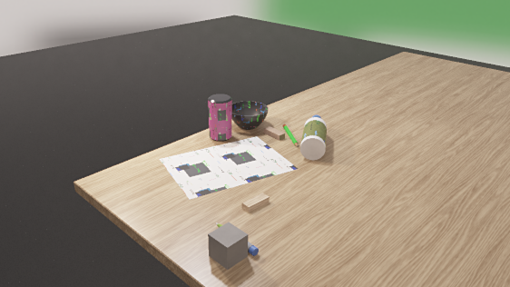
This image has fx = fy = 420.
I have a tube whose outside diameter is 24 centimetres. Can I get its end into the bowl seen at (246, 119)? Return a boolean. False
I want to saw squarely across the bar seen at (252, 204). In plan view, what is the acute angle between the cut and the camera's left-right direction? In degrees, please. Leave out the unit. 47
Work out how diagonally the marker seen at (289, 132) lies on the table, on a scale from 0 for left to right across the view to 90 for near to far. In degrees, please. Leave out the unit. 78
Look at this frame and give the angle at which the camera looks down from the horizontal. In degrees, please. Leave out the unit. 27
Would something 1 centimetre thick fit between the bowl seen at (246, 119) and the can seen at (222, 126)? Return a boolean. True
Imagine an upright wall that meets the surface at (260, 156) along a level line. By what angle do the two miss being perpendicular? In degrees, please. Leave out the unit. 0
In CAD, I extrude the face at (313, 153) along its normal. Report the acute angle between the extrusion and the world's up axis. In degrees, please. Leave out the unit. 90
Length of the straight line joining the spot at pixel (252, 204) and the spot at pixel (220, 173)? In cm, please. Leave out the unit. 17
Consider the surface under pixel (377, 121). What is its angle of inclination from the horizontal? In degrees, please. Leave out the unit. 0
